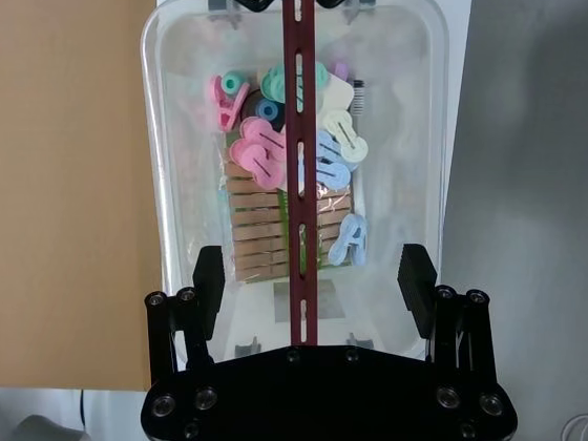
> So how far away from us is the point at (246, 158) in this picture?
Maybe 37.5 cm.
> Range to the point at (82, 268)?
I'd say 48.0 cm.
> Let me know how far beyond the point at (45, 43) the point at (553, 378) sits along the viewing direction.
Around 87.3 cm deeper.
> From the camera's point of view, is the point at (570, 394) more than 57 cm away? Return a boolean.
true
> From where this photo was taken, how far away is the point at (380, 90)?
The depth is 41.1 cm.
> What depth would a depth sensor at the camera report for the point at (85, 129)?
Close to 44.4 cm.
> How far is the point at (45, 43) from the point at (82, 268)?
Straight line: 25.1 cm.
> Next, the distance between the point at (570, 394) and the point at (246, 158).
Somewhere around 142.2 cm.
